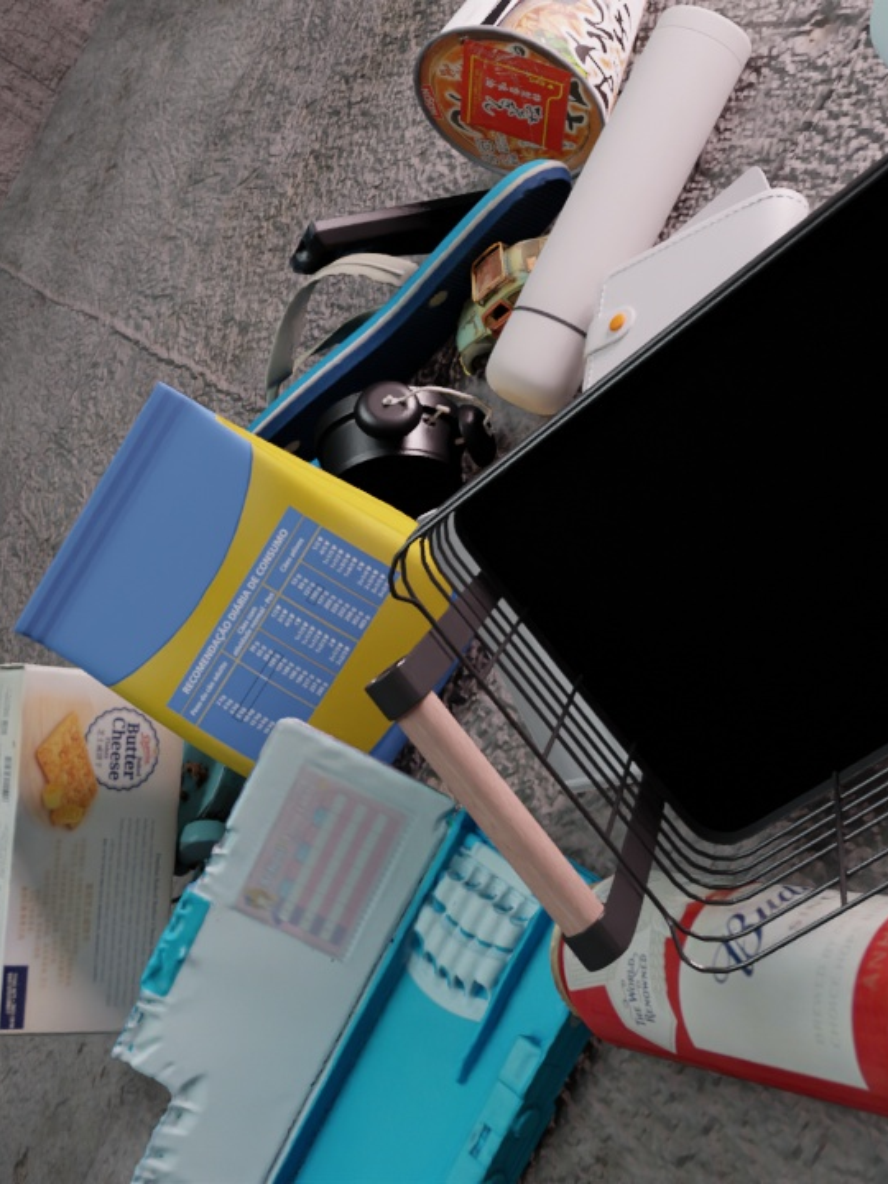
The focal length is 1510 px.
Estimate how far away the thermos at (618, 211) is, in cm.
81.5
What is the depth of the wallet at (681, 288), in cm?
73.8
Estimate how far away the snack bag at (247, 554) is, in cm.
80.2
